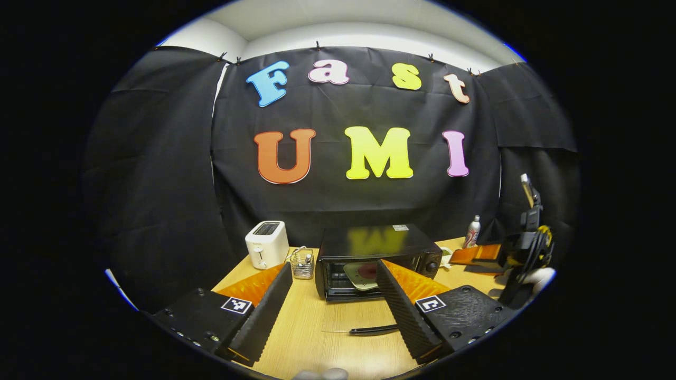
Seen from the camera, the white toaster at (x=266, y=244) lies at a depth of 49.2 centimetres.
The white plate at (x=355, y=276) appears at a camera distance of 44.0 centimetres.
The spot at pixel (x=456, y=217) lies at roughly 75.6 centimetres from the camera.
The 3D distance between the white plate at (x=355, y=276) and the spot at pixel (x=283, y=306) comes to 23.5 centimetres.
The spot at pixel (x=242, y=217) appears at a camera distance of 76.5 centimetres.
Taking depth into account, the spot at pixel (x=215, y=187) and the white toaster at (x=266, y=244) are 48.7 centimetres apart.
